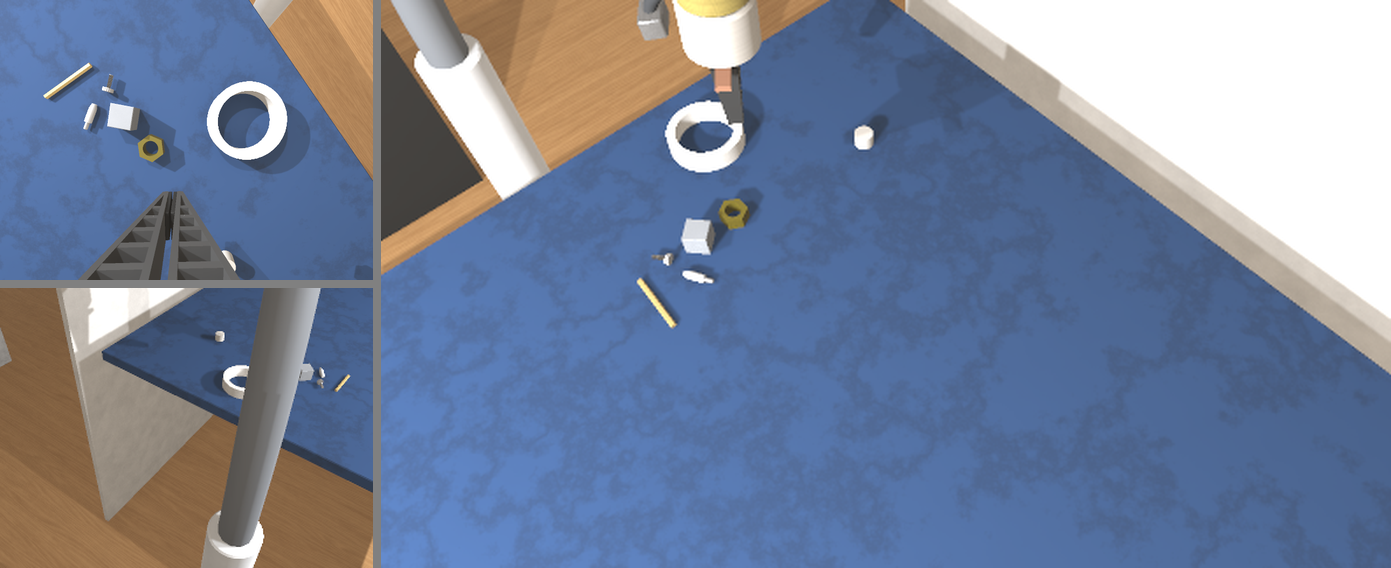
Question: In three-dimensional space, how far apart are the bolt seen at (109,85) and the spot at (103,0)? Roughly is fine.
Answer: About 0.11m, straight-line.

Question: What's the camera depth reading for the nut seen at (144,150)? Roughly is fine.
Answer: Approximately 0.25m.

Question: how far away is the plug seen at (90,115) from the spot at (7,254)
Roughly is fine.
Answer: roughly 0.26m

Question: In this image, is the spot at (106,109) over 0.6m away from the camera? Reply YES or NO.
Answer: NO

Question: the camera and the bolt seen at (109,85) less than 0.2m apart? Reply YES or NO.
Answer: NO

